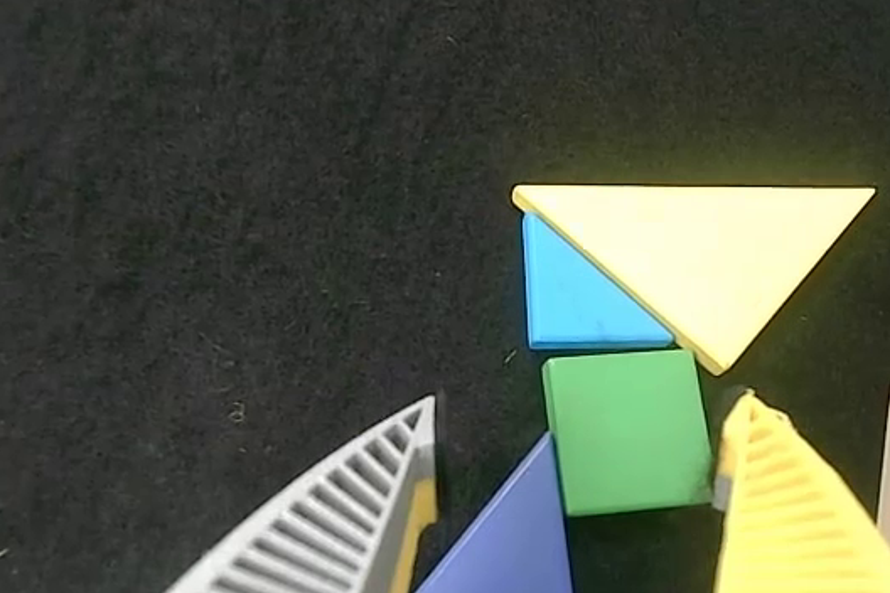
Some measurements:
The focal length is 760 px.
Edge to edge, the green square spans 1.4 in.
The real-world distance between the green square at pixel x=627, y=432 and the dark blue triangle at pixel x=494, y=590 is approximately 1.8 in.
